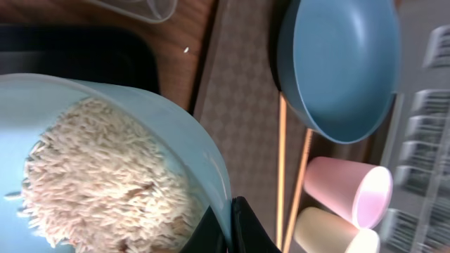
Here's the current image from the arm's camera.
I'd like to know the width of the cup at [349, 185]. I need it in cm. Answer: 6.6
